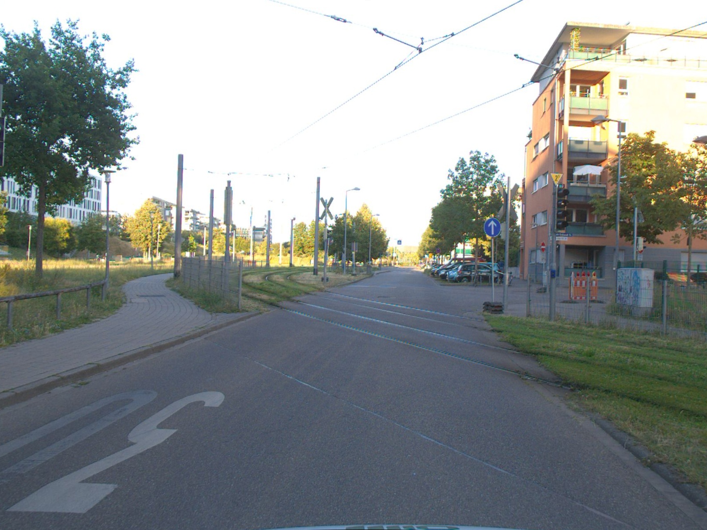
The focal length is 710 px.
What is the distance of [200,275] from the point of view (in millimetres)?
26383

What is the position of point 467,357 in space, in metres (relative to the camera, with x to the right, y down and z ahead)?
(1.86, 1.44, 11.60)

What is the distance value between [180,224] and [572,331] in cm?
2596

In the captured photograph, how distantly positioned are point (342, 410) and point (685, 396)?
4019 mm

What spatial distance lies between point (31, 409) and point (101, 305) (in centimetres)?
1081

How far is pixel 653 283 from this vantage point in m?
21.1

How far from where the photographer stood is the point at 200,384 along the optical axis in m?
8.78

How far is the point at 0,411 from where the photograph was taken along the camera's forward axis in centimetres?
720

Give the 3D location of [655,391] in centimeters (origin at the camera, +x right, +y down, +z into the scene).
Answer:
(355, 142, 834)

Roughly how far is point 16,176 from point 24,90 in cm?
321

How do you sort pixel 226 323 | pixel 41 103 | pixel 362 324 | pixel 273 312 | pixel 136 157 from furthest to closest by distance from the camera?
1. pixel 136 157
2. pixel 41 103
3. pixel 273 312
4. pixel 362 324
5. pixel 226 323

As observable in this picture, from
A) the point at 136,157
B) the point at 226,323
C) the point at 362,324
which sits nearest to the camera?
the point at 226,323

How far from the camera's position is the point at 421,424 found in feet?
22.2

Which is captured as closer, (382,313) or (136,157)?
(382,313)

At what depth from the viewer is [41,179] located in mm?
28306

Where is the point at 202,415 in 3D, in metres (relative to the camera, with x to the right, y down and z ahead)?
(-1.49, 1.41, 7.05)

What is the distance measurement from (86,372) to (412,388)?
13.6 ft

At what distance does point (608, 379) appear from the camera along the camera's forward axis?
928cm

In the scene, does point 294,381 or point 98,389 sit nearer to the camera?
point 98,389

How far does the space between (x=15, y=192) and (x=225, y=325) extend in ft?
52.7

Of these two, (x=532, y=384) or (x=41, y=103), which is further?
(x=41, y=103)

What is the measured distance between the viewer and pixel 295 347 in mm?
12348

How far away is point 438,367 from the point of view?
10.4 m
